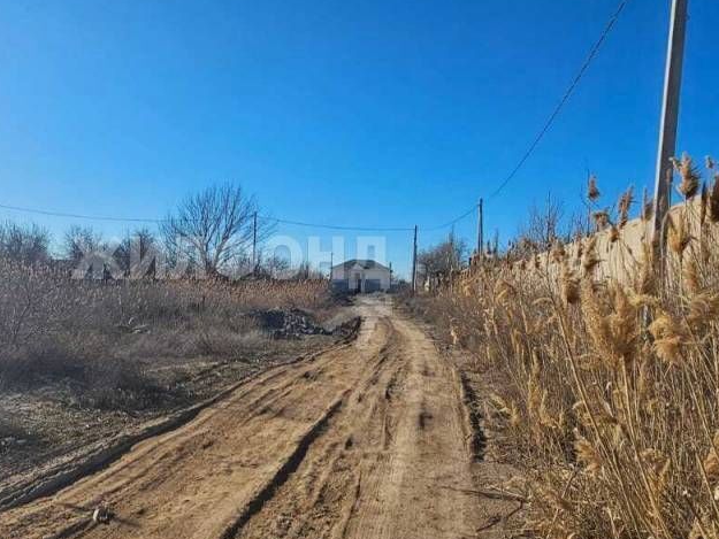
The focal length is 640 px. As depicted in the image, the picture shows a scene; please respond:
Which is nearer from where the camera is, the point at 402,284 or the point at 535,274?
the point at 535,274

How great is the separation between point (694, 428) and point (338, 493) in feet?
6.62

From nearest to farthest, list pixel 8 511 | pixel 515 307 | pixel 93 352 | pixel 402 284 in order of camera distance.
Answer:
pixel 8 511 → pixel 515 307 → pixel 93 352 → pixel 402 284

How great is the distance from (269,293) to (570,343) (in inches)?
842

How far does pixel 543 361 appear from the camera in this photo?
476cm

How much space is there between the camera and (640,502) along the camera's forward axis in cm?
244

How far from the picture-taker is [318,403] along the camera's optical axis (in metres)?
6.70

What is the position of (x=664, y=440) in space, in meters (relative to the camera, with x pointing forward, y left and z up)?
(2.56, -1.04, -0.61)

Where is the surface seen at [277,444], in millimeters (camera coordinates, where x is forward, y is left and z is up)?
(5039, 665, -1375)

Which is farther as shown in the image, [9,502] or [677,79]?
[677,79]

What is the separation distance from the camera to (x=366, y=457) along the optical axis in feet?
15.6

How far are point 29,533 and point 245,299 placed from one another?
55.9ft

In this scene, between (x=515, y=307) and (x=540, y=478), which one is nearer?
(x=540, y=478)

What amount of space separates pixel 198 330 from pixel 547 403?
341 inches

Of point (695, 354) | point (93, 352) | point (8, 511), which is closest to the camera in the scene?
point (695, 354)

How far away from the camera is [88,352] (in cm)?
748

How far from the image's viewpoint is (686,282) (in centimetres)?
263

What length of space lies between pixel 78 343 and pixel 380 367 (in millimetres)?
4303

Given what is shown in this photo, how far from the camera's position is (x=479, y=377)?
8.83 m

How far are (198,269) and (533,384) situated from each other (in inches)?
1276

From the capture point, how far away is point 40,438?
4766 millimetres

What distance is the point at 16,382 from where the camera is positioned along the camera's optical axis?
6602 millimetres

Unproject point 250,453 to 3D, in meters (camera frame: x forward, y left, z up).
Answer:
(4.76, 0.84, -1.38)
